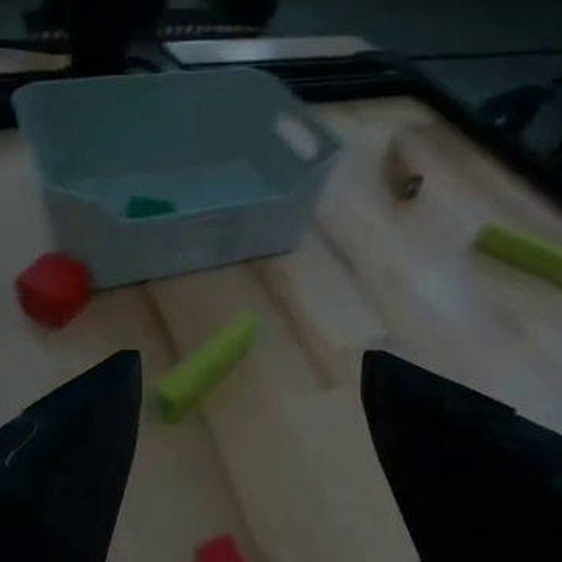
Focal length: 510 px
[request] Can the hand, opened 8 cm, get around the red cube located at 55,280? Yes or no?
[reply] Yes
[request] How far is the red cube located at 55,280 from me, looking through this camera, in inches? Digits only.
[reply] 11.4
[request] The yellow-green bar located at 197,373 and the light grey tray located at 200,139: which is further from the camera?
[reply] light grey tray
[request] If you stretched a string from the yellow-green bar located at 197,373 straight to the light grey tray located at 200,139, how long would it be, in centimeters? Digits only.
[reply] 23.0
